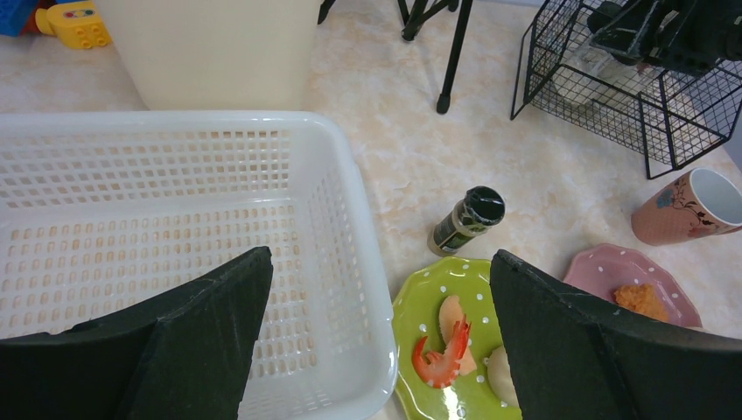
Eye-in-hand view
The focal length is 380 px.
With sorted(objs, key=lambda o: o.x), would the white basket @ [145, 192] appear before or after a detection at the image's centre column?
before
Would lifting the white basket @ [145, 192] straight up in the picture leave it on the left side of the image?
yes
